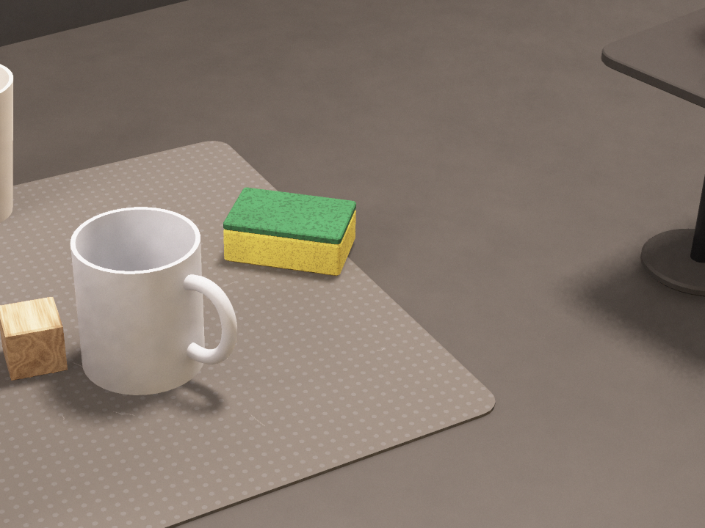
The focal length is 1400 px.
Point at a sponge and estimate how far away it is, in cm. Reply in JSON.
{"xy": [290, 231], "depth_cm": 103.9}
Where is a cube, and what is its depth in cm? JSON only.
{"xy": [32, 338], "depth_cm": 92.0}
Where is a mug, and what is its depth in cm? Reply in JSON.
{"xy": [145, 308], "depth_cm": 88.8}
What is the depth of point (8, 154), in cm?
108.3
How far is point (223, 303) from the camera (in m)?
0.887
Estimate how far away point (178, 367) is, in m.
0.924
